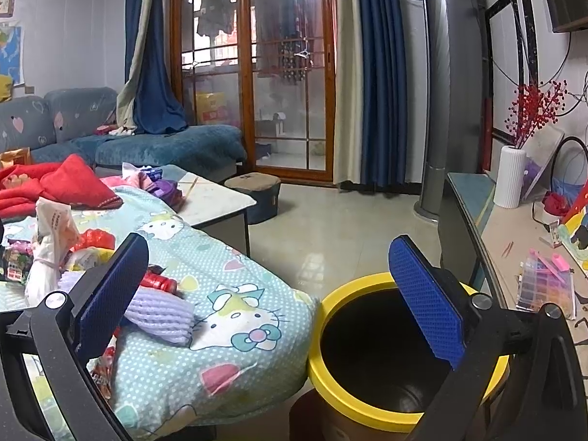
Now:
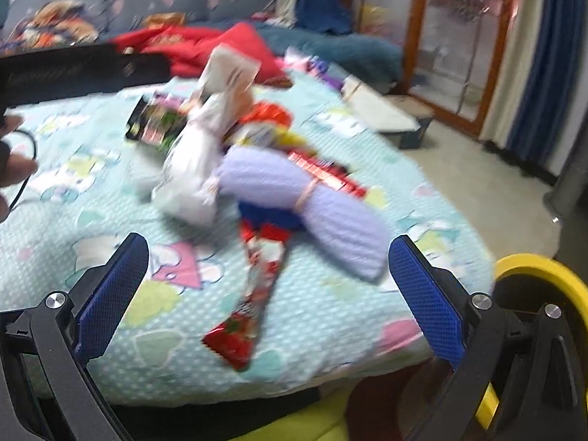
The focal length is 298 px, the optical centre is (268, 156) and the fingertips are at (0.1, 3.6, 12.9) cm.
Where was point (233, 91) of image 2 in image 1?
[57, 231]
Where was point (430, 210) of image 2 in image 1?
[237, 279]
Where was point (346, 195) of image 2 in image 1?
[153, 289]
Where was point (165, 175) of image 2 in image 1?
[27, 302]
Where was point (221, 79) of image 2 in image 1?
[47, 224]
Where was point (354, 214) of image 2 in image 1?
[156, 302]
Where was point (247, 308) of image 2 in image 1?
[99, 380]
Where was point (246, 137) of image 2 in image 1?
[75, 263]
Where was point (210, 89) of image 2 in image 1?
[42, 233]
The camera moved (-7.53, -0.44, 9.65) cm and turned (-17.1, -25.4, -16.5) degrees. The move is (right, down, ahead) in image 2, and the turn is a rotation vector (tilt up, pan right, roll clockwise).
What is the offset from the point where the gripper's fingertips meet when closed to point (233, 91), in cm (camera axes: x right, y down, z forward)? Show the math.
Same point in image 1: (57, 231)
Lens distortion: too large to triangulate
Estimated depth ~ 26.8 cm
Right of the camera ~ -3.3 cm
Down from the camera ~ -5.9 cm
Offset = (right, down, depth) - fingertips = (-3.3, -5.9, 26.8) - (0.1, 3.6, 12.9) = (-3.4, -9.5, 13.9) cm
Is that point where the fingertips would close? no
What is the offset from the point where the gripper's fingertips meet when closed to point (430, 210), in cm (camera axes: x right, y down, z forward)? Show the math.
Same point in image 1: (237, 279)
Lens distortion: too large to triangulate
Estimated depth ~ 27.8 cm
Right of the camera ~ 17.1 cm
Down from the camera ~ 5.8 cm
Offset = (right, down, depth) - fingertips = (17.1, 5.8, 27.8) - (0.1, 3.6, 12.9) = (17.0, 2.2, 14.9) cm
Is that point where the fingertips would close? no
